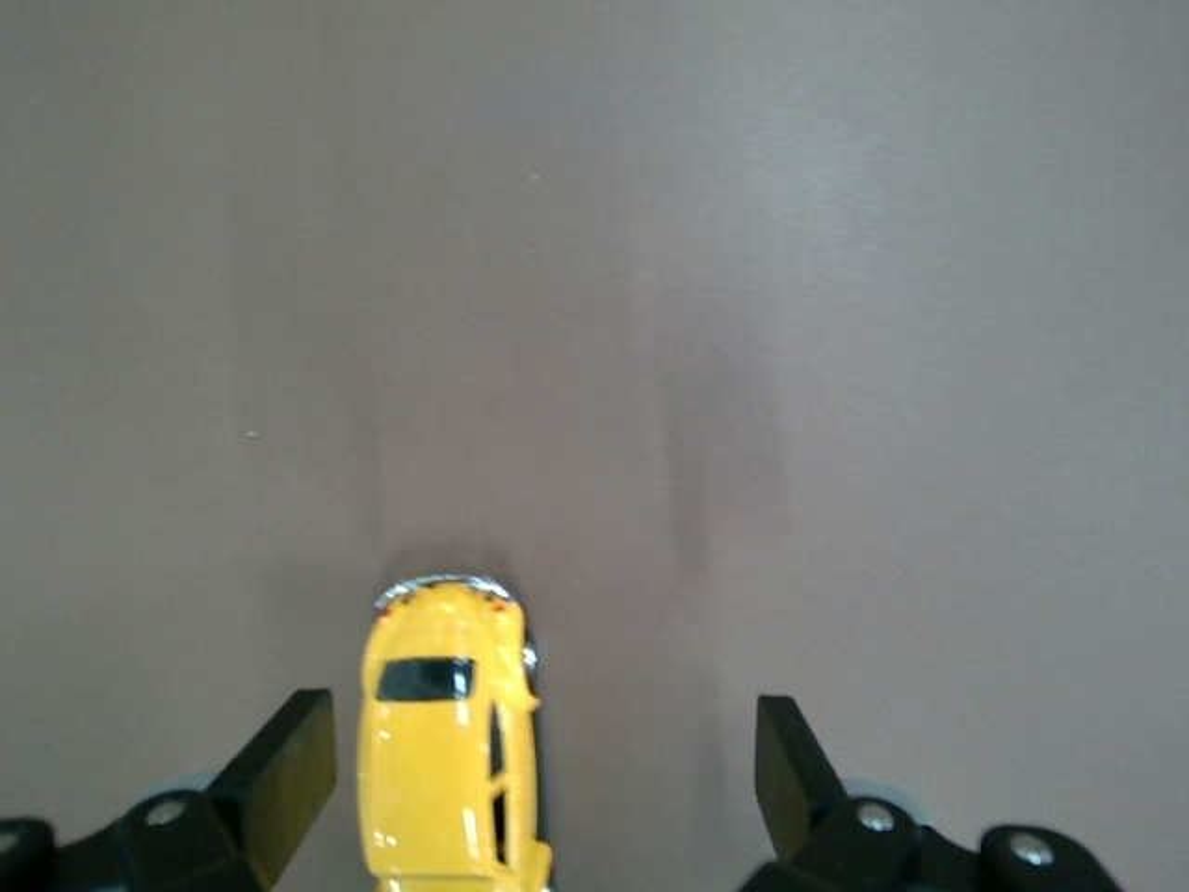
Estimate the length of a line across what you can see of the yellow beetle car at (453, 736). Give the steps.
True size ≈ 4.5 cm
Opposite edges: (358, 744), (534, 730)
Size in pixels = √((534 - 358)² + (744 - 730)²) = 177 px
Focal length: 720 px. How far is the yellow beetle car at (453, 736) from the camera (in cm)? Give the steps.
Depth = focal length × true size / size in pixels = 720 × 4.5 / 177 = 18.3 cm
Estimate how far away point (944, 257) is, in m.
0.197
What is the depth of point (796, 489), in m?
0.201
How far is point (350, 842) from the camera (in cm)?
21.4
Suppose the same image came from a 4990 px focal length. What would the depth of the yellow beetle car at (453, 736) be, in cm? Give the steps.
Depth = focal length × true size / size in pixels = 4990 × 4.5 / 177 = 126.9 cm
